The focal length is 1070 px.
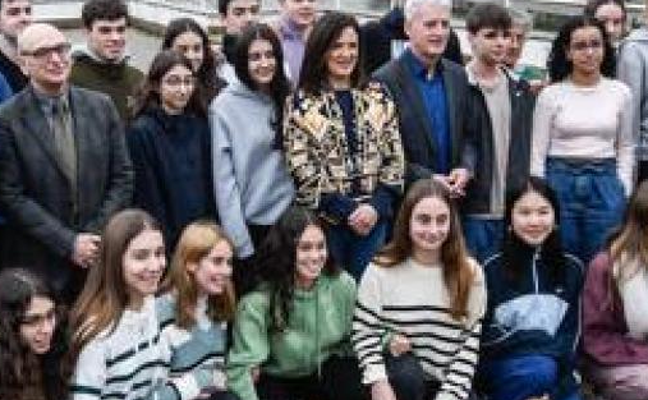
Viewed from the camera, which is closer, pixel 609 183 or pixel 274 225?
pixel 274 225

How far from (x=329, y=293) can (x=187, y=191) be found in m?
0.66

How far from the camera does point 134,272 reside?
9.81ft

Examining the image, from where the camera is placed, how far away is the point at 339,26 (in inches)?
148

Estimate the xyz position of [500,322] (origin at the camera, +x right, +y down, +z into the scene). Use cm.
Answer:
(60, 42, 377)

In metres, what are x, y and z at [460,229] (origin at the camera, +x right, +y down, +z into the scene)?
(0.47, 0.10, 3.81)

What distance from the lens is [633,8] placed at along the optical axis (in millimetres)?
11083

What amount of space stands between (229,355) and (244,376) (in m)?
0.09

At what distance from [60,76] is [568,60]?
2.14m

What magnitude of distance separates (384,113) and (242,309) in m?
0.91

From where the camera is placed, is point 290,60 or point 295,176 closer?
point 295,176

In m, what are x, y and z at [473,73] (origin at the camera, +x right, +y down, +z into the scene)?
(0.57, -0.49, 4.27)

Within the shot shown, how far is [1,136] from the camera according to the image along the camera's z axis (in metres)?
3.37

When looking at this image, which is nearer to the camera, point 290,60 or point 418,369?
point 418,369

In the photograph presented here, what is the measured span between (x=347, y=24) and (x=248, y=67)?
1.27ft

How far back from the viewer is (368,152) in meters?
3.84

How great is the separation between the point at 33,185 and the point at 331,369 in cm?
117

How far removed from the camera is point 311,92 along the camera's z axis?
12.5 ft

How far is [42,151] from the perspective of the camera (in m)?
3.43

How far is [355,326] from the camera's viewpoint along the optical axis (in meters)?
3.59

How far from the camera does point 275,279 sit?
354 cm
